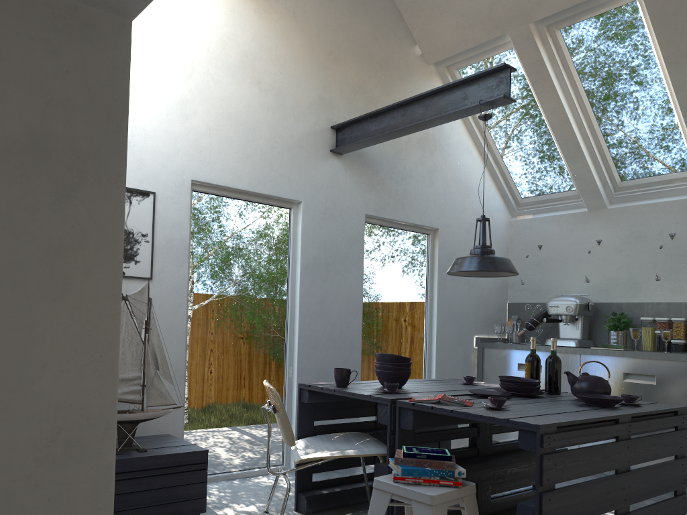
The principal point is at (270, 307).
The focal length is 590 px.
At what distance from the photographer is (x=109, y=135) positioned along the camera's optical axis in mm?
1870

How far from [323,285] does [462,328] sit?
186cm

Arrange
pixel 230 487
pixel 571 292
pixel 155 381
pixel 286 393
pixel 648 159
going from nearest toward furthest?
pixel 155 381, pixel 230 487, pixel 286 393, pixel 648 159, pixel 571 292

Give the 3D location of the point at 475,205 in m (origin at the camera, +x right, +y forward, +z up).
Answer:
(2.08, 5.94, 1.03)

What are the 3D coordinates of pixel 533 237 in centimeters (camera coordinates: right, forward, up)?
(272, 607, 73)

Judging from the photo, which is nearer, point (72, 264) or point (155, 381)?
point (72, 264)

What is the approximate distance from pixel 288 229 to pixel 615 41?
2.95 m

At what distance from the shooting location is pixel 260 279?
4.51 m

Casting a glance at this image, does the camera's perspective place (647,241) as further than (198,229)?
Yes

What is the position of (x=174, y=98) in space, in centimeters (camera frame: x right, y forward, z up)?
(-64, 398, 142)

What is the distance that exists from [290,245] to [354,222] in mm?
677

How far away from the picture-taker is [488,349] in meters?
5.83

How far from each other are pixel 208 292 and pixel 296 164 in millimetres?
1258

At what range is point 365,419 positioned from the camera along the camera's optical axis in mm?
5136

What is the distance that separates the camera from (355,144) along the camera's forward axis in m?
4.58

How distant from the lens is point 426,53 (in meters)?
5.44

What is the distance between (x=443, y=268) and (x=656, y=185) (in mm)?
1951

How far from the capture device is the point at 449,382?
4.14 m

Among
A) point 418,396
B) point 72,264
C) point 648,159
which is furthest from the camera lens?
point 648,159

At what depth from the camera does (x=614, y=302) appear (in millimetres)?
5405

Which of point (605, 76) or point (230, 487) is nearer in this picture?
point (230, 487)

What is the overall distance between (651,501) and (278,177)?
3553 mm

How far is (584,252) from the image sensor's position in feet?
18.5
